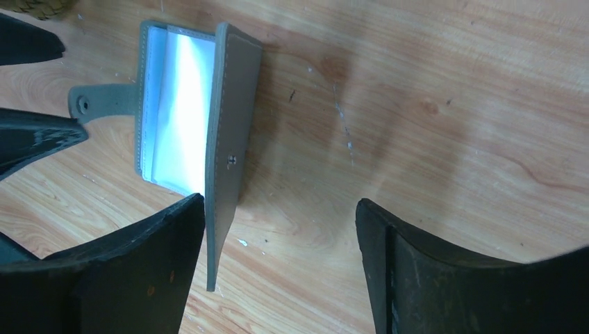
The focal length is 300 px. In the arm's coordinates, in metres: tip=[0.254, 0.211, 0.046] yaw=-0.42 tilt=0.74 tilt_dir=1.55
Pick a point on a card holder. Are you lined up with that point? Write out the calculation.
Card holder: at (189, 99)
Going straight down, the gripper lands at: (299, 185)
Gap right in the image ≈ -0.056 m
Gap up in the image ≈ 0.050 m
Image right, in the arm's axes = (cos(yaw), sin(yaw)) = (cos(-0.42), sin(-0.42)) = (0.913, -0.408)
Image up, in the arm's axes = (-sin(yaw), cos(yaw)) = (0.408, 0.913)
Move = gap right × image right + gap up × image up = -0.056 × (0.913, -0.408) + 0.050 × (0.408, 0.913) = (-0.031, 0.068) m
Goal = tip + move = (0.254, 0.211) + (-0.031, 0.068) = (0.223, 0.279) m
Distance to move = √((-0.031)² + 0.068²) = 0.075 m
Lined up (within 0.02 m)? 0.075 ≥ 0.02, so no
